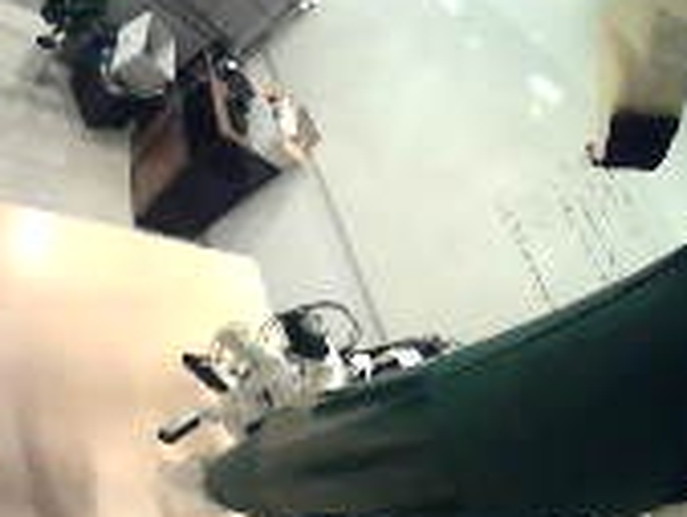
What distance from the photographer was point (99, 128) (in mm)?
1378

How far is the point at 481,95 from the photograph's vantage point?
1167 mm

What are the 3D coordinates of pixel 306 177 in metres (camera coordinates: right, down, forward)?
(-0.175, -0.398, 1.462)

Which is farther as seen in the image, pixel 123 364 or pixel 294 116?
pixel 294 116

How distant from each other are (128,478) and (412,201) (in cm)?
121.8

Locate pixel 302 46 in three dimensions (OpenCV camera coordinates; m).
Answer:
(-0.235, -1.302, 1.664)

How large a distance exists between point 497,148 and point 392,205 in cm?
48.4

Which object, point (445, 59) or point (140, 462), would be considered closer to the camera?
point (140, 462)

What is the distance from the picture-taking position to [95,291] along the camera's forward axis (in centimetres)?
42.6

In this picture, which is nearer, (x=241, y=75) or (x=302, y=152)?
(x=302, y=152)

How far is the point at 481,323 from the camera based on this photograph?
102.5 centimetres

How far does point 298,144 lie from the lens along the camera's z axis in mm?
1416

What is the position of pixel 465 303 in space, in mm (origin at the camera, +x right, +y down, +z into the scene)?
(448, 157, 1062)

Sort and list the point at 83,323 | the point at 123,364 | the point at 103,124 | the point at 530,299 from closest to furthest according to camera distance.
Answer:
the point at 83,323 < the point at 123,364 < the point at 530,299 < the point at 103,124

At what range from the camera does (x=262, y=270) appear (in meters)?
1.471

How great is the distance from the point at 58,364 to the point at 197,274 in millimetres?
377

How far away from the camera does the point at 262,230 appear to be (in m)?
1.520

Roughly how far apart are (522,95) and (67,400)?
5.387ft

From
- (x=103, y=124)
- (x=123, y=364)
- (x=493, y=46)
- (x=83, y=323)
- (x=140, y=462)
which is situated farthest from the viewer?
(x=103, y=124)

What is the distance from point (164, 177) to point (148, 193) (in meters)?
0.143

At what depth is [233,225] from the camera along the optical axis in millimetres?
1609

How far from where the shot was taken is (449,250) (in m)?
1.123

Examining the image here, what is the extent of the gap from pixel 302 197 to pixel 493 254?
2.900 ft
